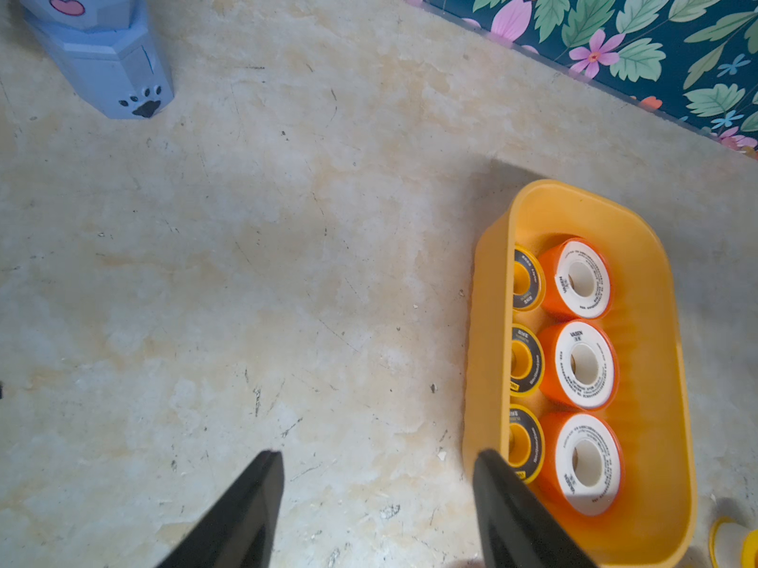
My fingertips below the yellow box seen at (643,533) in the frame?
nope
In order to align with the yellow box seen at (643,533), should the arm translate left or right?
right
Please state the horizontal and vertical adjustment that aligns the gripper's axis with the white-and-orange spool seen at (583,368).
17.6 centimetres right / 9.9 centimetres down
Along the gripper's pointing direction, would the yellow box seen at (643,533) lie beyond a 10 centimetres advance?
nope
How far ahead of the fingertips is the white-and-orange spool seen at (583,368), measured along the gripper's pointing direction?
15.6 centimetres
